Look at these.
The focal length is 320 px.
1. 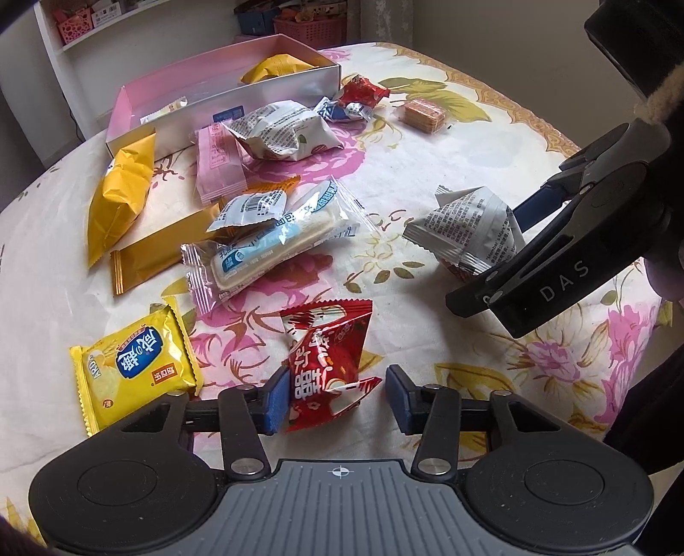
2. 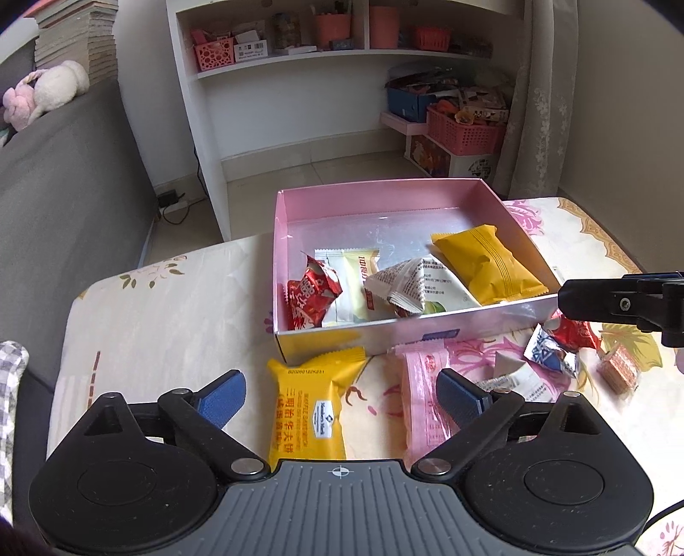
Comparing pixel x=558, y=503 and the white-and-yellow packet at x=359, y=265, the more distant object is the white-and-yellow packet at x=359, y=265.
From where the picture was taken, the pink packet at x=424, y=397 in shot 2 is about 20.4 centimeters away.
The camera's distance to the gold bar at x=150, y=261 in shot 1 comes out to 19.5 centimeters.
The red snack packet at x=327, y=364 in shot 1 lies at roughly 13.4 centimeters from the camera.
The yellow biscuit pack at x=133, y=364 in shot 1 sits 14.7 centimeters from the camera.
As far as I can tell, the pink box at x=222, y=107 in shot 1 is 25.1 centimeters from the camera.
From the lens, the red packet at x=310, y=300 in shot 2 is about 24.2 centimeters away.
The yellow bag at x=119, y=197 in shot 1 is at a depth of 18.6 centimeters.
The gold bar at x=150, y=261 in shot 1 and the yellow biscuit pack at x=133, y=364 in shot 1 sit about 8.1 centimeters from each other.
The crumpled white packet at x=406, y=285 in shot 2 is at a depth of 23.4 centimeters.
